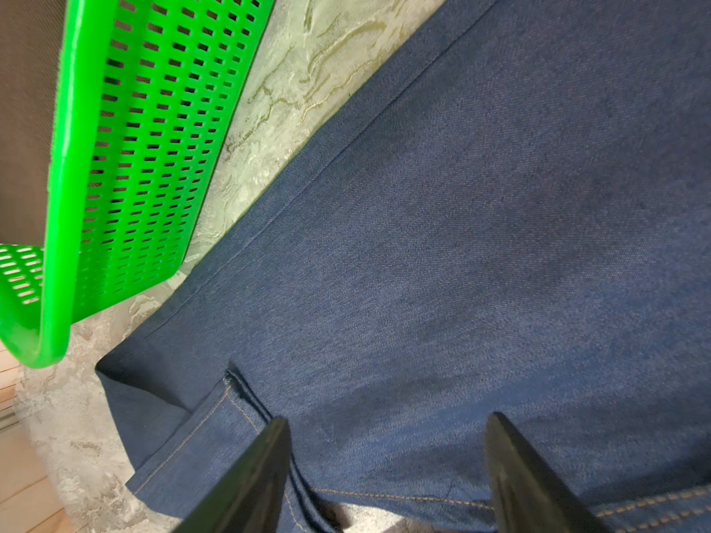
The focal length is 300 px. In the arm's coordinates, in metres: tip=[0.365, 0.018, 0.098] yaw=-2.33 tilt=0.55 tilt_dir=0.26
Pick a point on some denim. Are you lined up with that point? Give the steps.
Denim: pixel (486, 231)
Where the gripper would land: (447, 335)
Gap right in the picture ≈ 0.017 m
Gap up in the picture ≈ 0.053 m
Picture right, in the arm's axes = (cos(yaw), sin(yaw)) = (cos(-2.33), sin(-2.33)) = (-0.688, -0.725)
Picture up, in the arm's axes = (-sin(yaw), cos(yaw)) = (0.725, -0.688)
Move = gap right × picture right + gap up × picture up = 0.017 × (-0.688, -0.725) + 0.053 × (0.725, -0.688) = (0.027, -0.049) m
Goal = tip + move = (0.365, 0.018) + (0.027, -0.049) = (0.392, -0.031) m
Length of the move = √(0.027² + (-0.049)²) = 0.056 m
Lined up (within 0.02 m)? 0.056 ≥ 0.02, so no
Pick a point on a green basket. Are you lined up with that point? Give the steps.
Green basket: pixel (140, 138)
Where the gripper would land: (447, 335)
Gap right in the picture ≈ -0.145 m
Gap up in the picture ≈ 0.095 m
Picture right, in the arm's axes = (cos(yaw), sin(yaw)) = (cos(-2.33), sin(-2.33)) = (-0.688, -0.725)
Picture up, in the arm's axes = (-sin(yaw), cos(yaw)) = (0.725, -0.688)
Move = gap right × picture right + gap up × picture up = -0.145 × (-0.688, -0.725) + 0.095 × (0.725, -0.688) = (0.169, 0.040) m
Goal = tip + move = (0.365, 0.018) + (0.169, 0.040) = (0.534, 0.058) m
Length of the move = √(0.169² + 0.040²) = 0.174 m
Lined up (within 0.02 m)? 0.174 ≥ 0.02, so no
